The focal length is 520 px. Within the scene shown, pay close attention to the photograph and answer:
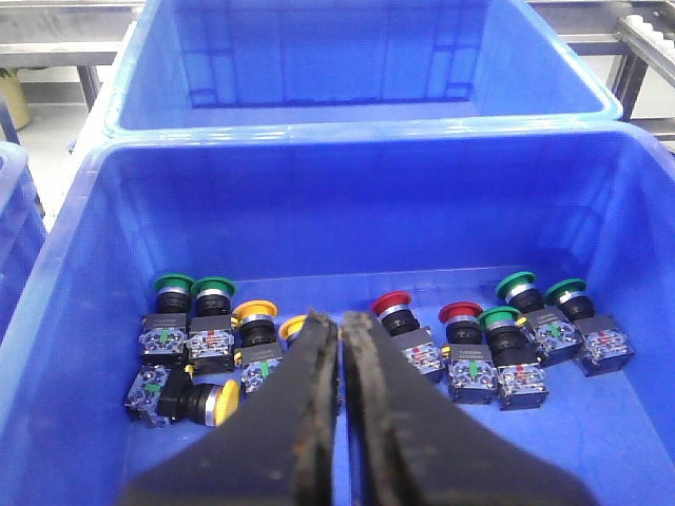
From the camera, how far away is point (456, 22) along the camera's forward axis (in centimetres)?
67.1

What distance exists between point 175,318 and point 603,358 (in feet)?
1.14

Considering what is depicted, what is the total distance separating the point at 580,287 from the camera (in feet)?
1.50

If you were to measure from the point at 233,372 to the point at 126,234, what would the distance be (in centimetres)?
13.8

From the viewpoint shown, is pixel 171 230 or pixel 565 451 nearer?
pixel 565 451

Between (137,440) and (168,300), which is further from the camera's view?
(168,300)

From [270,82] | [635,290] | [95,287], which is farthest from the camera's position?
[270,82]

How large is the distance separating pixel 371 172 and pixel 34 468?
0.29 metres

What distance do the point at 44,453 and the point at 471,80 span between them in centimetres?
65.1

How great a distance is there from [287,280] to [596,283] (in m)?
0.28

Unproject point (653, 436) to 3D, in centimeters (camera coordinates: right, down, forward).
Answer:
(23.9, 15.7, 39.4)

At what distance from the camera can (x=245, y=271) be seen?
48.1 cm

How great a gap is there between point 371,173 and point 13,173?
10.05 inches

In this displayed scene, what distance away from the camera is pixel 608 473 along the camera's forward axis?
1.235ft

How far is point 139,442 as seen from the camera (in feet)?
1.25

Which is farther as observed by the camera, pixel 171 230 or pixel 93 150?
pixel 171 230

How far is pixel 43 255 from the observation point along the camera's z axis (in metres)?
0.30

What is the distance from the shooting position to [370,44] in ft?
2.23

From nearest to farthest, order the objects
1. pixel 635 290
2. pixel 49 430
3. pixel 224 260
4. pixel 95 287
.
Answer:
pixel 49 430 → pixel 95 287 → pixel 635 290 → pixel 224 260

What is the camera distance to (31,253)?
370mm

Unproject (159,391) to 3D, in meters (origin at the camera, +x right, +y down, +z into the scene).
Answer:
(-0.131, 0.119, 0.382)

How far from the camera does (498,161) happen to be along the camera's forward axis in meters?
0.42

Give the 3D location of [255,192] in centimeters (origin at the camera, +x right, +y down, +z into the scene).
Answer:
(-6.6, -3.0, 41.5)
